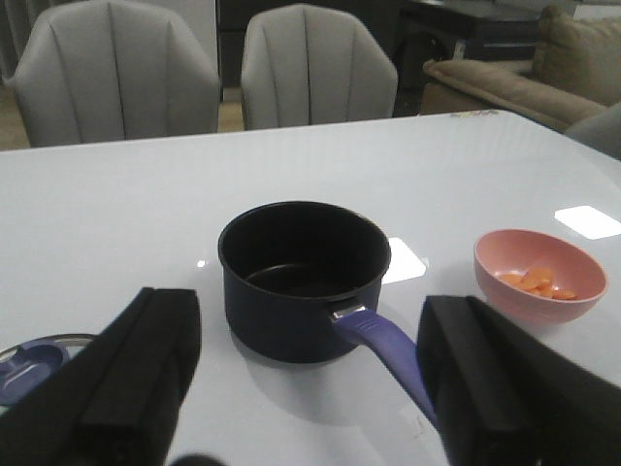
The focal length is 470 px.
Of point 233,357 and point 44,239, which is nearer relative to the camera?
point 233,357

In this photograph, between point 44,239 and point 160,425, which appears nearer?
point 160,425

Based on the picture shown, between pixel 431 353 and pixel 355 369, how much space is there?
1.189ft

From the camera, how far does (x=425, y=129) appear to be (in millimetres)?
1019

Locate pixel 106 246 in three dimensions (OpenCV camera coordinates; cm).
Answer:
(-25.3, 4.3, 59.1)

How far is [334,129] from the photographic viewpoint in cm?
98.7

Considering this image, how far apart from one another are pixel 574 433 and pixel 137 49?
52.91 inches

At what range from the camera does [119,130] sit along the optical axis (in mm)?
1289

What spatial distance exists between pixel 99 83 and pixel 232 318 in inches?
39.08

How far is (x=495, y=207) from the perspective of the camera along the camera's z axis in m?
0.736

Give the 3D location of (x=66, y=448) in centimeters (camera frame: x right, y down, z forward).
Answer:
(-3.4, 3.3, 6.7)

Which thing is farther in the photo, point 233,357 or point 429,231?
point 429,231

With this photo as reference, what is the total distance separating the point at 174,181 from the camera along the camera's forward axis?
0.751 metres

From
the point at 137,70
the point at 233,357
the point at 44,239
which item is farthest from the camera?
the point at 137,70

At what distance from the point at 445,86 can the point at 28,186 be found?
1.495 m

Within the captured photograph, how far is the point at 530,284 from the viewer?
21.10 inches

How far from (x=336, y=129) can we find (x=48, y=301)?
642 mm

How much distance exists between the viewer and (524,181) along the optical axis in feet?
2.708

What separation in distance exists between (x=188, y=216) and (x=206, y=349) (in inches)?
9.81

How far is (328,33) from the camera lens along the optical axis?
1382 mm

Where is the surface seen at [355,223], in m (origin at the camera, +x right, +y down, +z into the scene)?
(0.047, 0.013, 0.509)

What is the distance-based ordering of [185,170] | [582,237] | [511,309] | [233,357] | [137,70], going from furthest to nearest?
[137,70] > [185,170] > [582,237] > [511,309] > [233,357]

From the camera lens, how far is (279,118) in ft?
4.551
